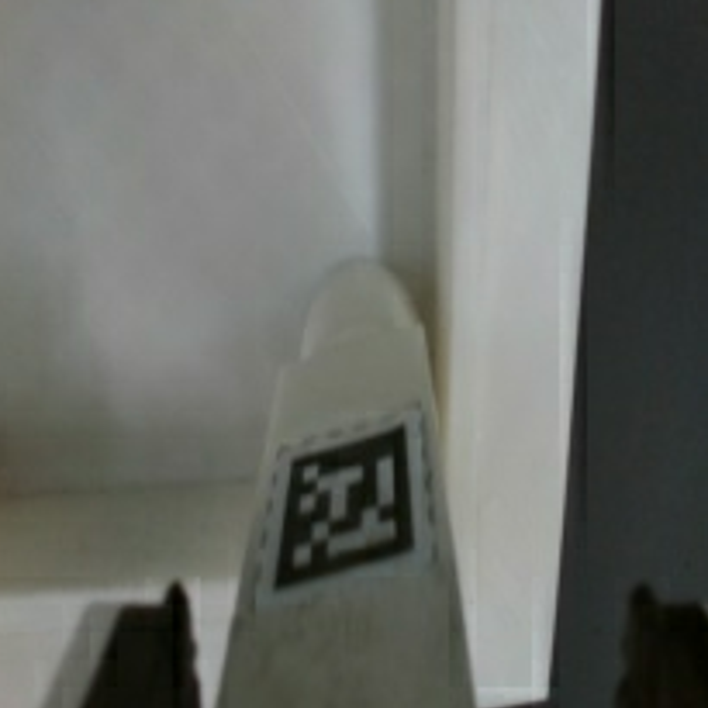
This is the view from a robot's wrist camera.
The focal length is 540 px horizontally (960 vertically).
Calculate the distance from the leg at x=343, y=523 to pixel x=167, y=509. That's roughly 7.9 cm.
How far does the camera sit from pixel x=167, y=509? The depth is 14.9 cm.
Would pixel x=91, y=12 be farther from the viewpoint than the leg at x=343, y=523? yes
